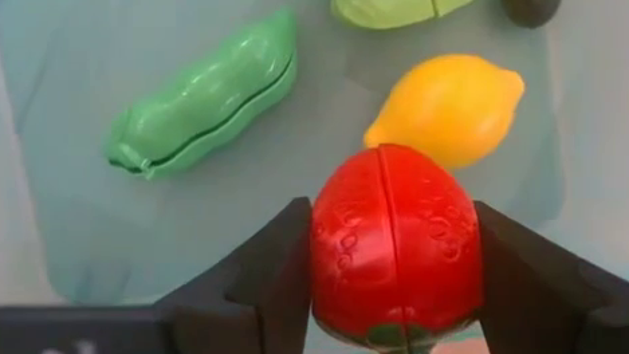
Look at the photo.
Which one is more distant from the lens: the pea pod seen at [203, 95] or the red strawberry seen at [394, 248]?
the pea pod
Distance from camera to the lemon seen at [448, 109]: does it exceed 300 mm? (yes/no)
no
what's the real distance the pea pod seen at [203, 95] to the lemon seen at [448, 109]
88 mm
What depth does the camera see pixel [405, 243] at?
81 mm
Taking pixel [526, 291] as the reference, how far behind it is pixel [498, 32] in depth?
111 mm
Could you work out the distance between pixel [107, 54] and the red strawberry seen at [394, 248]?
158 mm
